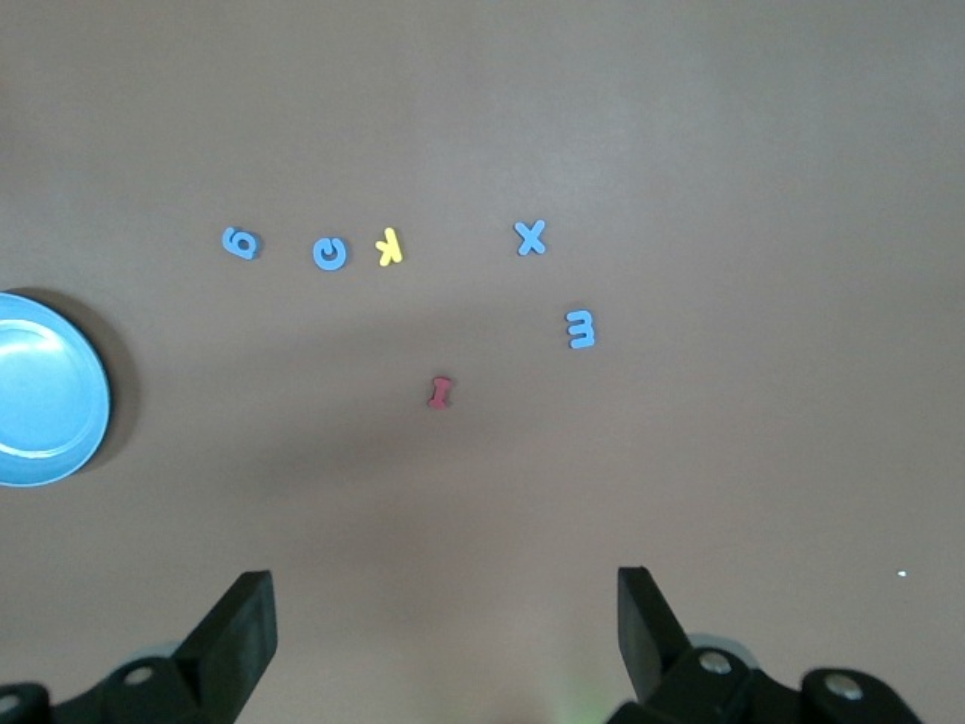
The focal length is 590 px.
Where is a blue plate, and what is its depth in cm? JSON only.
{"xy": [55, 395], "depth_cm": 58.1}
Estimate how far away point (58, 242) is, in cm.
56.3
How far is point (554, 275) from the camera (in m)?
0.57
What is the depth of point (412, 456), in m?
0.61
